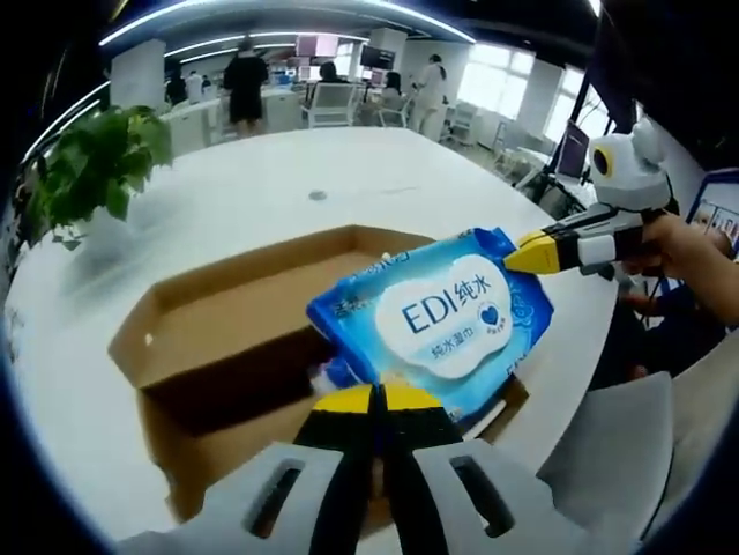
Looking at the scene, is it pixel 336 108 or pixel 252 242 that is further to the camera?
pixel 336 108

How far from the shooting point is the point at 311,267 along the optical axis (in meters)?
0.320

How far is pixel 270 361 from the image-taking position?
179 millimetres

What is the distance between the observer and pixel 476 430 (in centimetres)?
15.9

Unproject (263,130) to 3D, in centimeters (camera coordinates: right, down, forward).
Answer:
(-130.2, -165.4, 219.1)

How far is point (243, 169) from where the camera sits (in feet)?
1.771

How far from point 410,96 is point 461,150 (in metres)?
1.451

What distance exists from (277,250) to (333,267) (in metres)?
0.078

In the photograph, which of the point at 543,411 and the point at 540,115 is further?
the point at 540,115

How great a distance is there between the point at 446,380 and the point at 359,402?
59 millimetres

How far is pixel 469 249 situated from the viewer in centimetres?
18.4

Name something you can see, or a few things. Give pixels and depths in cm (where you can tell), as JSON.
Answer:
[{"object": "big white round table", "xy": [266, 197], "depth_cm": 45.6}, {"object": "open brown shoe box", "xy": [219, 312], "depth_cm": 23.3}, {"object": "grey chair", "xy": [612, 451]}]

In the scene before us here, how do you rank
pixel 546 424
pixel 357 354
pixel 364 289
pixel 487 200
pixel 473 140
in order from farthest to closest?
pixel 473 140 → pixel 487 200 → pixel 546 424 → pixel 364 289 → pixel 357 354

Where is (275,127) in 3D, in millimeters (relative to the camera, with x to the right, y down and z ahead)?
(-1205, -1729, 2289)

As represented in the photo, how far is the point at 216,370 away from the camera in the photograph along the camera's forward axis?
14.8 cm

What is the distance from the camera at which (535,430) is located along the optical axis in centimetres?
21.3

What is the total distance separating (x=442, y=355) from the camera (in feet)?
0.433

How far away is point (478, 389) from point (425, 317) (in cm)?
5.8
